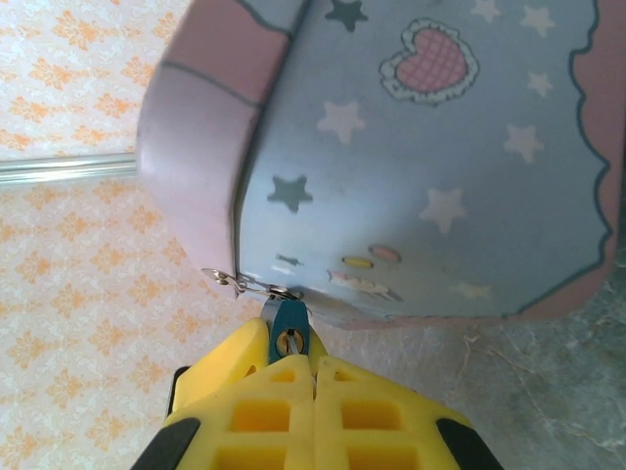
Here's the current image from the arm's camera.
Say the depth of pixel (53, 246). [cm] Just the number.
68.8

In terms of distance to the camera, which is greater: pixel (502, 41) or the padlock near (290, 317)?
padlock near (290, 317)

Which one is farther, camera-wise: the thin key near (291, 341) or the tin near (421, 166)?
thin key

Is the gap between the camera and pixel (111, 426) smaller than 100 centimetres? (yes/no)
Yes.

